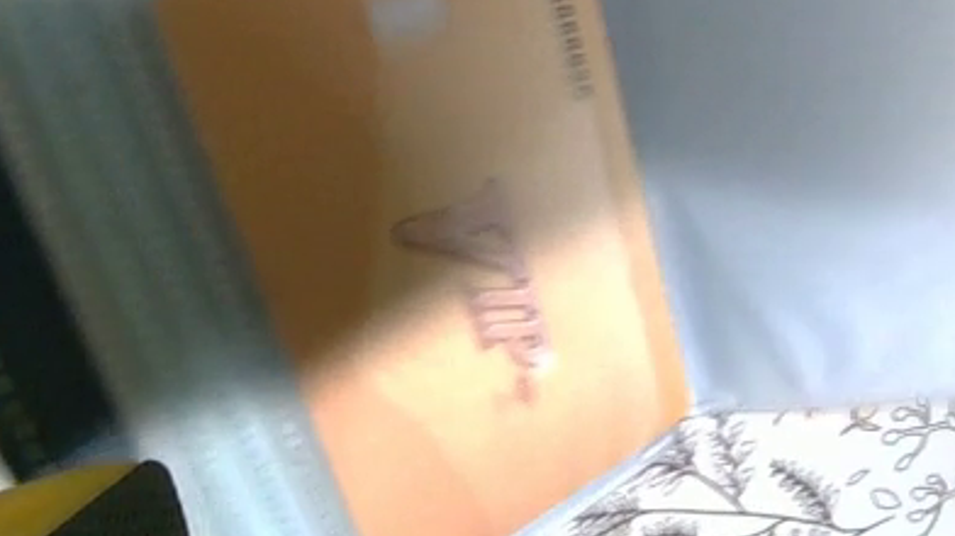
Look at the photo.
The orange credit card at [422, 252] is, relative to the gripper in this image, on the left.
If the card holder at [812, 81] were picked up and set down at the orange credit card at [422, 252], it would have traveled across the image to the left.
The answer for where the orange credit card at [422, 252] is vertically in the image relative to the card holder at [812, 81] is down.
